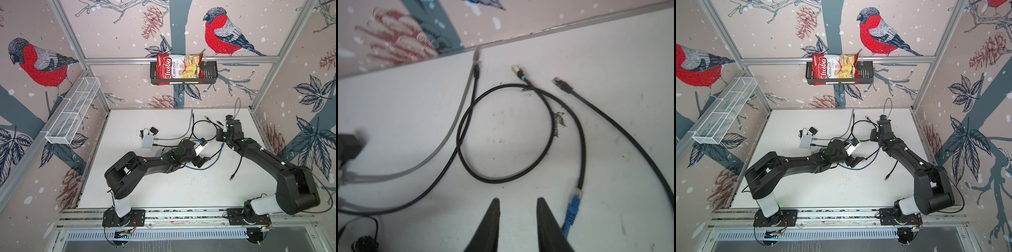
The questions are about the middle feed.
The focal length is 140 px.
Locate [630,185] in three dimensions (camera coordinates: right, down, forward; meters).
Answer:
(0.175, 0.079, 0.184)

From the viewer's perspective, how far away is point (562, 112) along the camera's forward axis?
25.2cm

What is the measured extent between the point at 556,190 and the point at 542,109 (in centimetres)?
13.4

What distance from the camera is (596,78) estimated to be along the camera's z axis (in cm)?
25.7

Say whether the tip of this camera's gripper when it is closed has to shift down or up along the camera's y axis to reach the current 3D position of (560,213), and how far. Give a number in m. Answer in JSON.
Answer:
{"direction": "down", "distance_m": 0.068}

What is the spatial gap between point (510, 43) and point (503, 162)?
10.83 inches

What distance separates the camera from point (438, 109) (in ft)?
1.113

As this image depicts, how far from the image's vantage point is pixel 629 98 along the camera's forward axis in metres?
0.225

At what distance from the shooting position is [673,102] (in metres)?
0.203

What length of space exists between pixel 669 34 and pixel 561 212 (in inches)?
14.65

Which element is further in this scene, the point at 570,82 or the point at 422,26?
the point at 422,26

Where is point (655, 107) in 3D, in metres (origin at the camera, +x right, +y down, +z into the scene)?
(0.243, -0.028, 0.209)

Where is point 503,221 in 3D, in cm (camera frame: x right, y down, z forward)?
(-0.2, 13.5, 21.6)

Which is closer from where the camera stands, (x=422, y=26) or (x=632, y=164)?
(x=632, y=164)

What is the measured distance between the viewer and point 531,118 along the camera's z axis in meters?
0.266

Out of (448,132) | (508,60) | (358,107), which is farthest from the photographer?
(358,107)

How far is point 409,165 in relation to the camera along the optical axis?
0.996ft

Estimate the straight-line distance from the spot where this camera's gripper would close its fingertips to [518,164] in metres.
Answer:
0.147

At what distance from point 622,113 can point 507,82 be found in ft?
0.731

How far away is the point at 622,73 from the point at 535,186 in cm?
25.0

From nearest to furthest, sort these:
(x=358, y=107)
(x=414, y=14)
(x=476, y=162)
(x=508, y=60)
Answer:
(x=476, y=162)
(x=508, y=60)
(x=414, y=14)
(x=358, y=107)

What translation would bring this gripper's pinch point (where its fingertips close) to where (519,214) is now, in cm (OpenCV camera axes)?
(1.4, 7.5, 11.9)

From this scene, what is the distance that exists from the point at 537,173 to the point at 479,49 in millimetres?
327

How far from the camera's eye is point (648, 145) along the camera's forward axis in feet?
0.635

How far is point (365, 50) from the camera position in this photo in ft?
1.496

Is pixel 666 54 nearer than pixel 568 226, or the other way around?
pixel 568 226

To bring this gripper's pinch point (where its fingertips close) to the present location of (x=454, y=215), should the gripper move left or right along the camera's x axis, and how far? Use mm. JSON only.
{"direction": "left", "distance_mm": 89}
